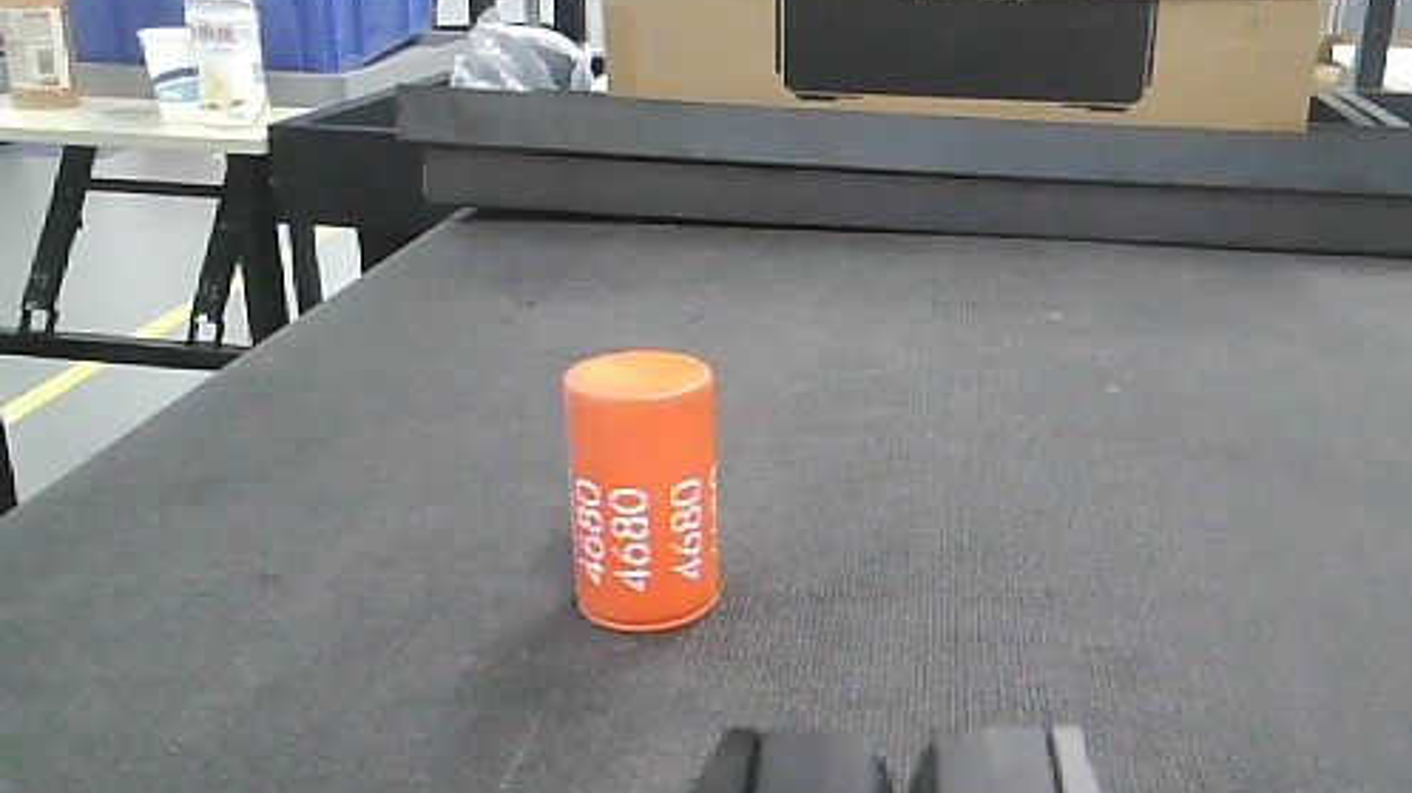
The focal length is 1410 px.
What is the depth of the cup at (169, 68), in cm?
138.0
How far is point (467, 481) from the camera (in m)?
0.548
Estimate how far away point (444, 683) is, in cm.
41.5
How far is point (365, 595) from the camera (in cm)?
46.3
